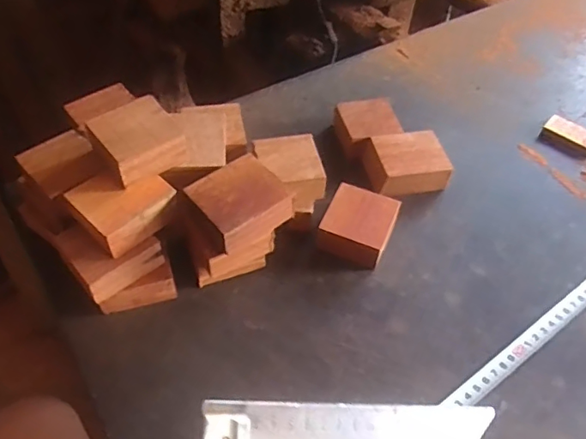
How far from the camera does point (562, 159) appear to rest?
552mm

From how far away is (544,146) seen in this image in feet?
1.845

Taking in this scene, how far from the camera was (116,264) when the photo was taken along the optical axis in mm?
383

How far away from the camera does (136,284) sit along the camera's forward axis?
0.408 meters

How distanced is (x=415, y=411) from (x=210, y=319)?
171mm

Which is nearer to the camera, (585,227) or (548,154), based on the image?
(585,227)

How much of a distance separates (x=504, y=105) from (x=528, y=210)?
153 millimetres

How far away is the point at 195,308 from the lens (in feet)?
1.397

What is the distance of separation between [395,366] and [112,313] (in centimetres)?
22.2

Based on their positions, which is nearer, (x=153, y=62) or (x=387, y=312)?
(x=387, y=312)

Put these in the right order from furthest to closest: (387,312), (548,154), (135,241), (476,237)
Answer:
1. (548,154)
2. (476,237)
3. (387,312)
4. (135,241)

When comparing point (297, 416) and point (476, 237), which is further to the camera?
point (476, 237)

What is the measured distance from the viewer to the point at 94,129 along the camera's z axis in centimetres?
38.8

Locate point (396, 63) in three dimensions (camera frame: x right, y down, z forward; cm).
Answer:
(12.5, -18.9, 64.6)

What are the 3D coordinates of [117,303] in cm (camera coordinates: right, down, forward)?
(-13.5, 6.5, 40.8)

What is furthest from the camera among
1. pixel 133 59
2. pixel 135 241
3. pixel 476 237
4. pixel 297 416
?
pixel 133 59

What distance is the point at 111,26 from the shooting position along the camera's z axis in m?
1.216

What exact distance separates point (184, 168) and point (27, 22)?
1.025m

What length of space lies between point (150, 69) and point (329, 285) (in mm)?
1034

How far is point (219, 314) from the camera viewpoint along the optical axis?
0.424 m

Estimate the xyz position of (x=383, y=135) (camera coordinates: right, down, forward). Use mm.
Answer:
(88, -81, 521)

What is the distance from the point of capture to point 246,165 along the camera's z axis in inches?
16.12

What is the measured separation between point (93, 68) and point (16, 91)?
0.609 feet
